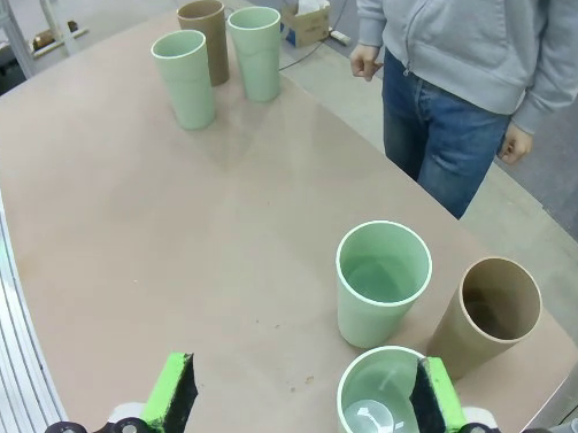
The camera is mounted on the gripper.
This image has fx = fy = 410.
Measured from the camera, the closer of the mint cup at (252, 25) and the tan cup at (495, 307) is the tan cup.
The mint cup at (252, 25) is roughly 7 centimeters across.
